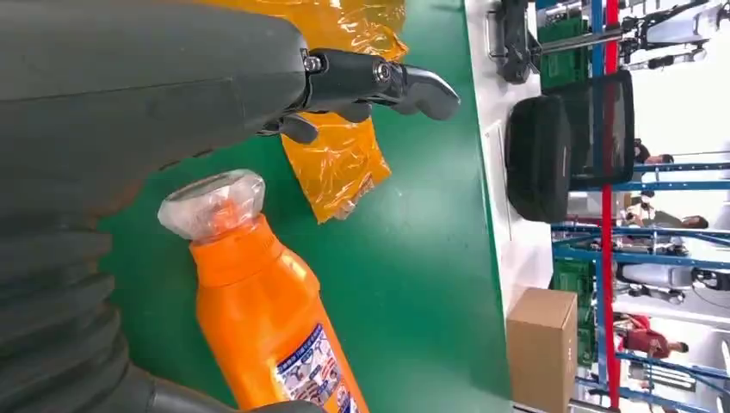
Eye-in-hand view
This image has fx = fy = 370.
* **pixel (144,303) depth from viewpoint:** 22 cm
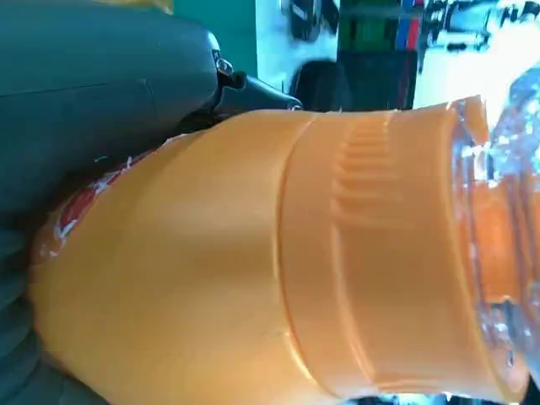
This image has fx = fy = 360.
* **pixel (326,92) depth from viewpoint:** 83 cm
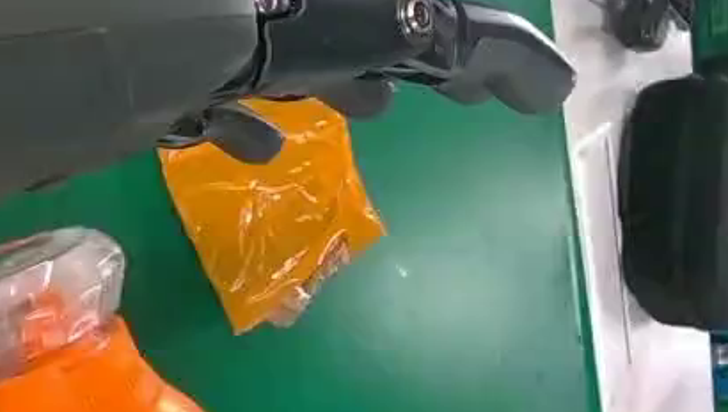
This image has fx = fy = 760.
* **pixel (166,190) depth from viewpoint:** 32 cm
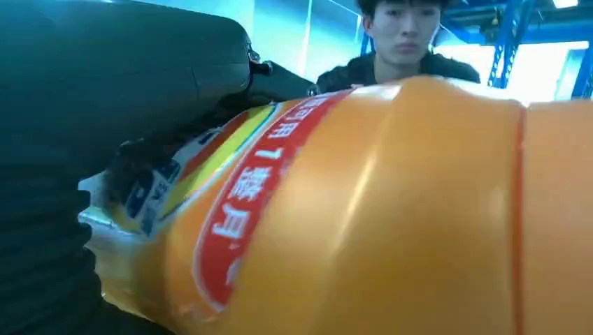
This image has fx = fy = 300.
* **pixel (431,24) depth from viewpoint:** 58 cm
